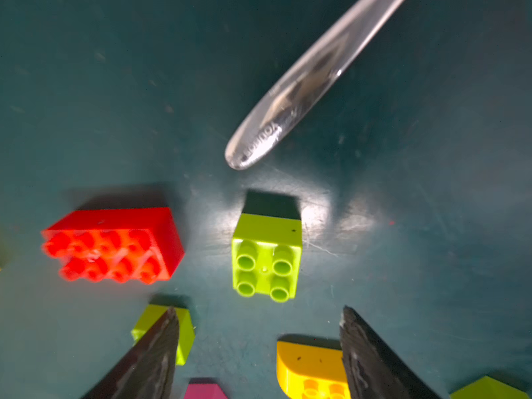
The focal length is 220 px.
Project the fingertip-to-lime green brick at x=267, y=238 vector onto the approach axis: how long is it? -> about 1.9 cm
how do i move the hand so it points straight at the lime green brick at x=267, y=238, left/right and up/down -> right 0.6 cm, then up 2.7 cm
